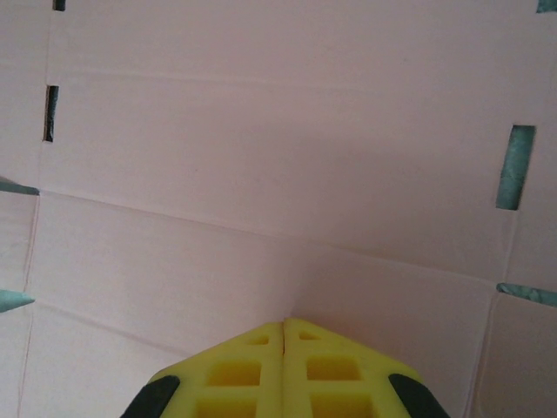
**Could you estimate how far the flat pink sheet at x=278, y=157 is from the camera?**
9.9 centimeters, roughly.

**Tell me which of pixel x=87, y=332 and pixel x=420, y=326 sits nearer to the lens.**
Pixel x=420, y=326 is closest.

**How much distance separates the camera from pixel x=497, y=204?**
It's about 8.3 centimeters away.

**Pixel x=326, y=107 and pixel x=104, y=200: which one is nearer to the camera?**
Pixel x=326, y=107 is nearer.

